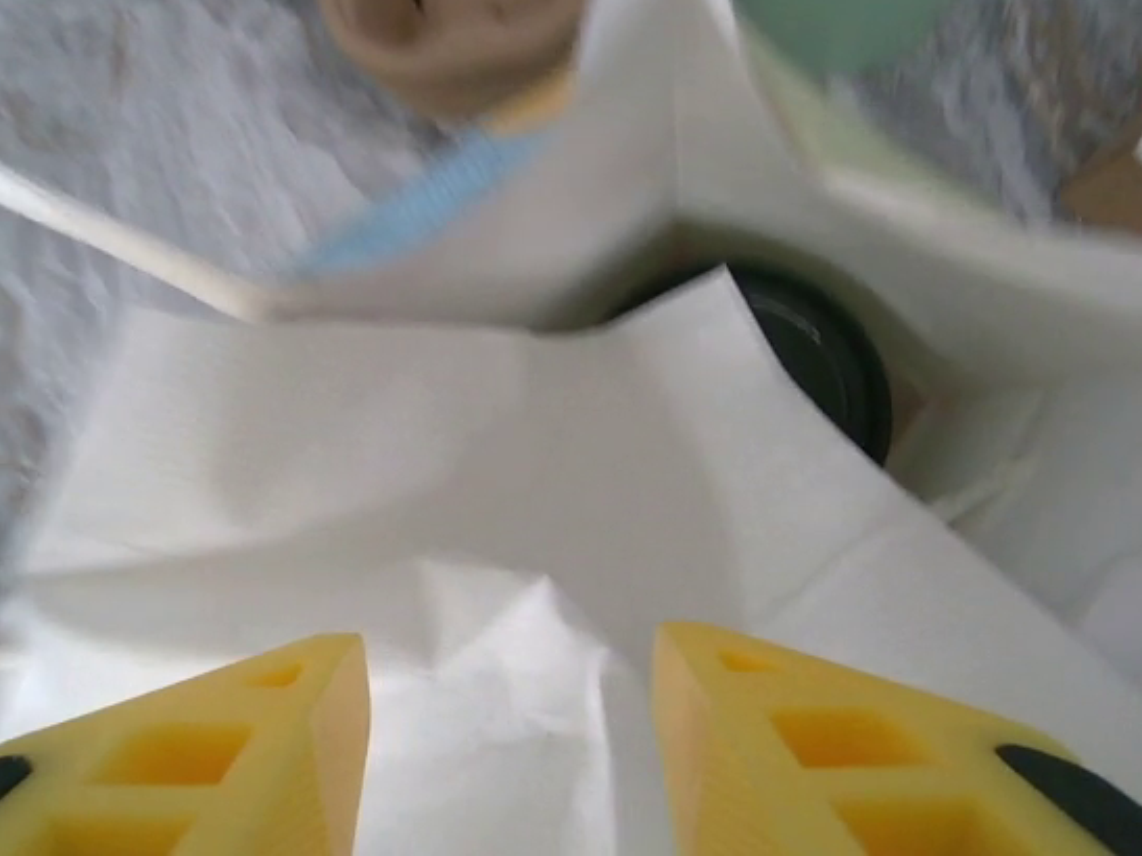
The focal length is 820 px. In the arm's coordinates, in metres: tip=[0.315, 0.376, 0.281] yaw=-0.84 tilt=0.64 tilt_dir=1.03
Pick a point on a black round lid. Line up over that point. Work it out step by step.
Black round lid: at (815, 351)
Spot straight below the gripper: (638, 539)
Gap right in the image ≈ 0.058 m
Gap up in the image ≈ 0.057 m
Image right, in the arm's axes = (cos(yaw), sin(yaw)) = (cos(-0.84), sin(-0.84)) = (0.667, -0.745)
Image up, in the arm's axes = (-sin(yaw), cos(yaw)) = (0.745, 0.667)
Move = gap right × image right + gap up × image up = 0.058 × (0.667, -0.745) + 0.057 × (0.745, 0.667) = (0.081, -0.005) m
Target = tip + move = (0.315, 0.376) + (0.081, -0.005) = (0.396, 0.371) m
Length of the move = √(0.081² + (-0.005)²) = 0.081 m
Already lined up (within 0.02 m)? 0.081 ≥ 0.02, so no
